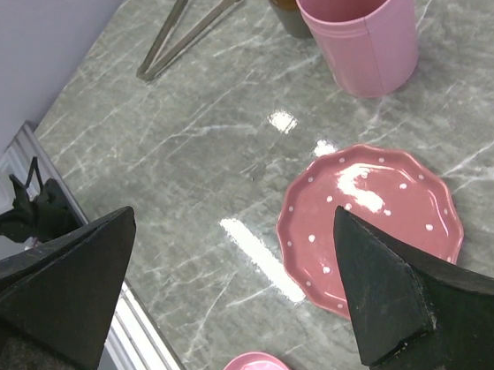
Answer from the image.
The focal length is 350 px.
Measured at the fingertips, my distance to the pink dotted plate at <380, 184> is 30 centimetres.
